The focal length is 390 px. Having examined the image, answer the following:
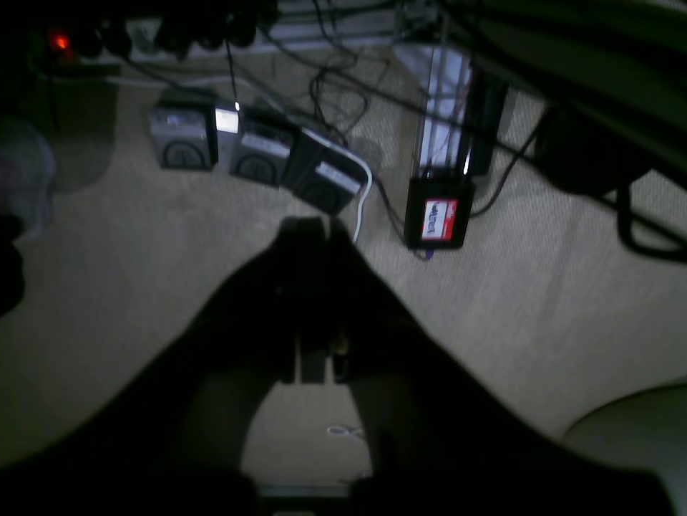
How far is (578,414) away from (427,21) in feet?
3.480

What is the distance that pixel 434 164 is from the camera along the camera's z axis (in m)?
0.622

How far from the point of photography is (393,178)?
2.266 feet

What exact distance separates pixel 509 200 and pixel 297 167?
0.389m

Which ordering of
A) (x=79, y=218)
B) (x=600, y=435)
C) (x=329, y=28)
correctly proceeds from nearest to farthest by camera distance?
1. (x=329, y=28)
2. (x=79, y=218)
3. (x=600, y=435)

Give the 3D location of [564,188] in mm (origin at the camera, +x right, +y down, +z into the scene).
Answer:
(380, -119, 706)

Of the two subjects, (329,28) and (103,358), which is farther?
(103,358)

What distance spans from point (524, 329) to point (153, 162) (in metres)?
0.844

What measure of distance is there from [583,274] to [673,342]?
32.9 cm

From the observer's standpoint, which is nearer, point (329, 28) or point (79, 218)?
point (329, 28)

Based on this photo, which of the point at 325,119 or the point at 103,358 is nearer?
the point at 325,119

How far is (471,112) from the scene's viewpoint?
1.925 ft

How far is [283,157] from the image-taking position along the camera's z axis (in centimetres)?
61.2

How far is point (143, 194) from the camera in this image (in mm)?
695

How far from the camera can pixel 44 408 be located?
3.530 feet

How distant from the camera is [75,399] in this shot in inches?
41.43

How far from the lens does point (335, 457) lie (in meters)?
1.254

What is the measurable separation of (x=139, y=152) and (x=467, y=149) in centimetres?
54.3

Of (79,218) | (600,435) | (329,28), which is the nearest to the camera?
(329,28)

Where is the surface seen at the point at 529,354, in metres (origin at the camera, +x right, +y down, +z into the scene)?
(0.433, 0.227, 0.950)

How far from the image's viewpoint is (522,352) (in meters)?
0.947

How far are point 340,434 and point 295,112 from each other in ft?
3.115

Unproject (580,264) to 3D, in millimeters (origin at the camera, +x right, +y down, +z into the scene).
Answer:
(469, 12, 815)
